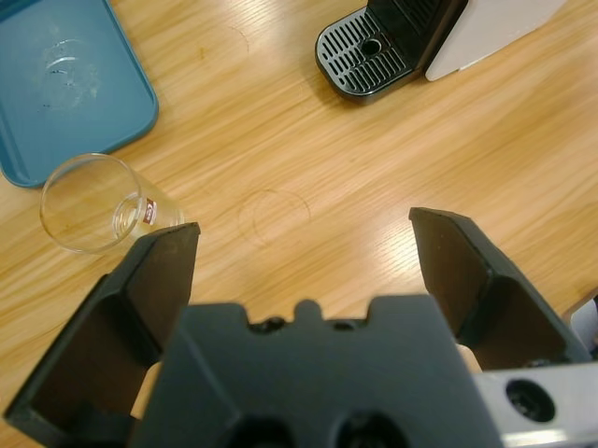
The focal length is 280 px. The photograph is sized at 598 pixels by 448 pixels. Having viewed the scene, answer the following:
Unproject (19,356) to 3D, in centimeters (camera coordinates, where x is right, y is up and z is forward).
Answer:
(-27.9, -11.1, 26.0)

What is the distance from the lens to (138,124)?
287mm

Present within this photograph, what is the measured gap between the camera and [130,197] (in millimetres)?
282

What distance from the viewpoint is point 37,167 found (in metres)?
0.280

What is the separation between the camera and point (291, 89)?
0.297 m

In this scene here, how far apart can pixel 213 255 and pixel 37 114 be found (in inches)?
9.62

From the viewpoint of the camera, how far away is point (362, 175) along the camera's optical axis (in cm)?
28.8

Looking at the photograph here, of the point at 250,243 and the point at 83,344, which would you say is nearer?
the point at 83,344

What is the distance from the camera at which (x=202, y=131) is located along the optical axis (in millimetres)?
290

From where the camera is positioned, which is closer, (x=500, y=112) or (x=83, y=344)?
(x=83, y=344)

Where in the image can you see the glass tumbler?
(94,202)

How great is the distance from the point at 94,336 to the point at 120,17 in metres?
0.396

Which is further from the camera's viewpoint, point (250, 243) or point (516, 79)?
point (516, 79)

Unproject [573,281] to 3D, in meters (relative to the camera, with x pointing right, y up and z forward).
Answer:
(0.275, -0.040, 0.279)

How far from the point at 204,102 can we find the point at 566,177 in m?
0.395

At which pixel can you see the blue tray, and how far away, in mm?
(56, 104), 288 mm

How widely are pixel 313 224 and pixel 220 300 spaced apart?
119 mm

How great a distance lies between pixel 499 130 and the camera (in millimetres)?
296

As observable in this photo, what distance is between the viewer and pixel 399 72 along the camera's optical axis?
0.902 feet
